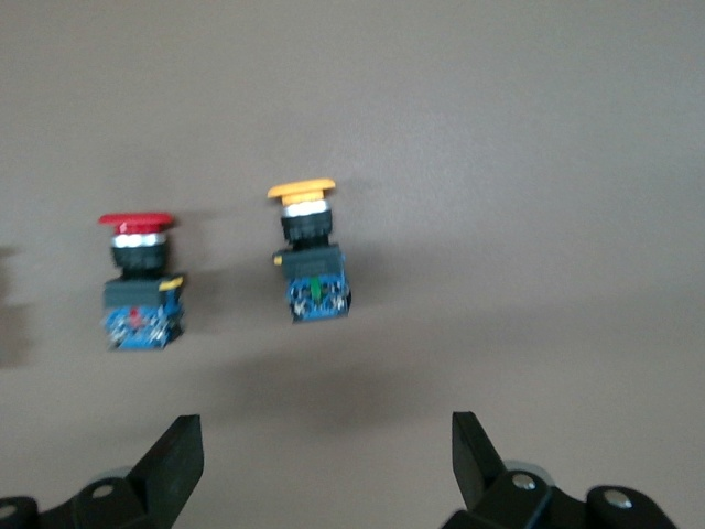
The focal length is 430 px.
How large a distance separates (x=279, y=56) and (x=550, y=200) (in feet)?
0.627

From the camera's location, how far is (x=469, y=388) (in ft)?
0.921

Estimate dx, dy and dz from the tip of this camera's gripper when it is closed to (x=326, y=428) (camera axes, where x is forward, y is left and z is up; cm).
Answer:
(11.9, 0.8, -4.8)

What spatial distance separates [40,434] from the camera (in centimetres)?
28.1

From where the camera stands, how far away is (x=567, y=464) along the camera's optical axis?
0.941 feet

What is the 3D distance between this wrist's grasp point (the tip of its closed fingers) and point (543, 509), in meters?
0.087

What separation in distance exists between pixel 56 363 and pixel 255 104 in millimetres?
212

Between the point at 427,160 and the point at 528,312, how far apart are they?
0.386 feet

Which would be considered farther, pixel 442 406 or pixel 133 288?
pixel 442 406

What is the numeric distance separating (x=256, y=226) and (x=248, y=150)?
0.156 ft

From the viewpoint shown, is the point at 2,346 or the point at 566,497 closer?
the point at 566,497

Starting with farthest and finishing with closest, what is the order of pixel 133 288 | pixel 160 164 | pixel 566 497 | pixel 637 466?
pixel 637 466 > pixel 160 164 > pixel 133 288 > pixel 566 497

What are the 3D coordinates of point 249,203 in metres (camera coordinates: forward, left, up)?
(0.268, 0.066, 0.040)

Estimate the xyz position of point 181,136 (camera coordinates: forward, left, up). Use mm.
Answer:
(264, 108, 81)

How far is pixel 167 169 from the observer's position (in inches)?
10.46

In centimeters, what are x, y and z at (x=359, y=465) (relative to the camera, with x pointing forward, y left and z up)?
(28.5, -0.3, -13.4)

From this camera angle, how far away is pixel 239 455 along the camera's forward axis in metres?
0.284

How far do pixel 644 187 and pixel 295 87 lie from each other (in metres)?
0.229

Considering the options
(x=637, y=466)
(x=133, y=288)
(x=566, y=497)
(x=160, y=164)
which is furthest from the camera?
(x=637, y=466)

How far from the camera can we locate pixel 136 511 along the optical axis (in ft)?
0.301

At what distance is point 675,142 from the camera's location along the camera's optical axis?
0.266 m

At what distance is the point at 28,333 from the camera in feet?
0.900

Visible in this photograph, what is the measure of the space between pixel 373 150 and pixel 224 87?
3.93 inches

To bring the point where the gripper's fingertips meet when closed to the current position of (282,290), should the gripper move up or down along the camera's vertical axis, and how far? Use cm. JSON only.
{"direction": "up", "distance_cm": 4.4}

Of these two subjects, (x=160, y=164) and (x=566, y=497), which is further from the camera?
(x=160, y=164)

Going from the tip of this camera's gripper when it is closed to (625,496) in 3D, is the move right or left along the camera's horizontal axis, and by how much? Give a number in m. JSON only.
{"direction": "right", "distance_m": 0.071}

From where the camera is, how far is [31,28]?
256 mm
